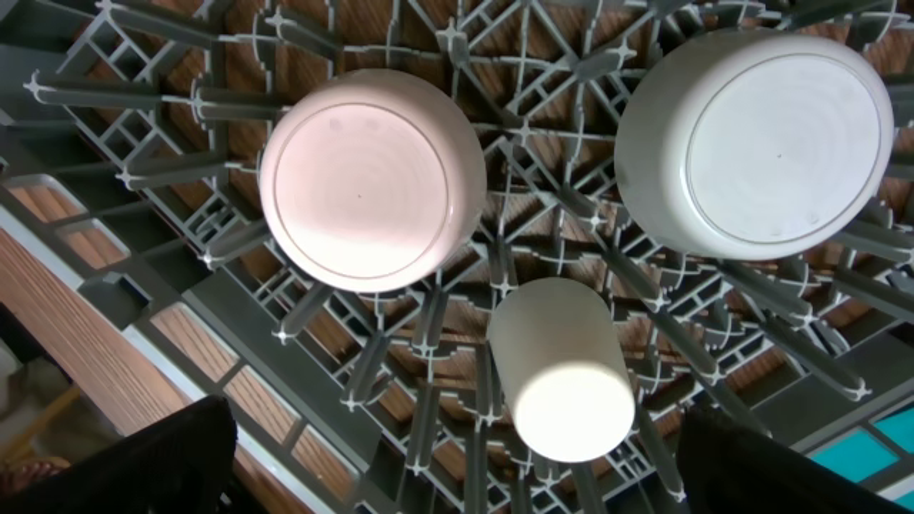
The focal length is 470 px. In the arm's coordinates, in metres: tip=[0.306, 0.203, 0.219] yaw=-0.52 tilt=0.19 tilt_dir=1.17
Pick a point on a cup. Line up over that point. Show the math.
Cup: pixel (373, 164)
Where the gripper would land: (463, 250)
Gap right in the picture ~ -0.040 m
Gap up in the picture ~ 0.043 m
Picture right, in the arm's axes = (cos(yaw), sin(yaw)) = (cos(-0.52), sin(-0.52)) = (0.868, -0.497)
Picture up, in the arm's axes = (-sin(yaw), cos(yaw)) = (0.497, 0.868)
Move = gap right * picture right + gap up * picture up = -0.040 * (0.868, -0.497) + 0.043 * (0.497, 0.868) = (-0.013, 0.057) m
Target = tip + move = (0.306, 0.203) + (-0.013, 0.057) = (0.293, 0.260) m
Distance to move = sqrt((-0.013)**2 + 0.057**2) = 0.058 m
Lined up before the move (within 0.02 m)? 0.058 >= 0.02, so no
